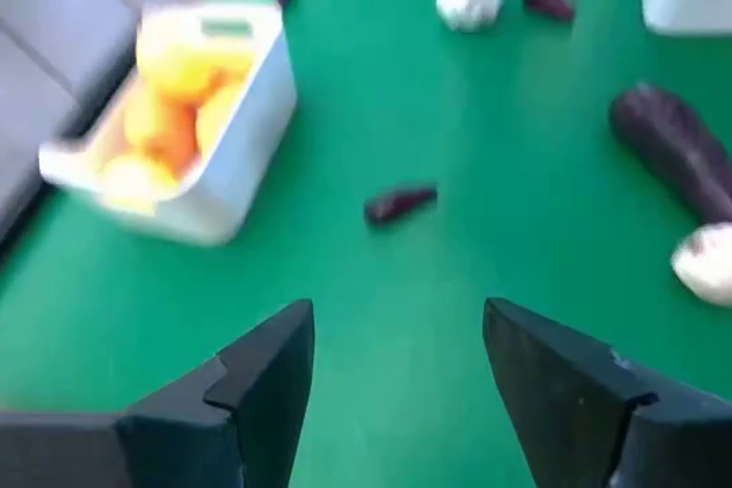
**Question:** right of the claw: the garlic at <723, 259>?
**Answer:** Yes

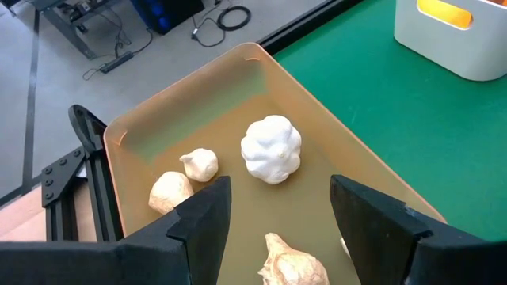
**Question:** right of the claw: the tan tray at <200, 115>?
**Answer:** No

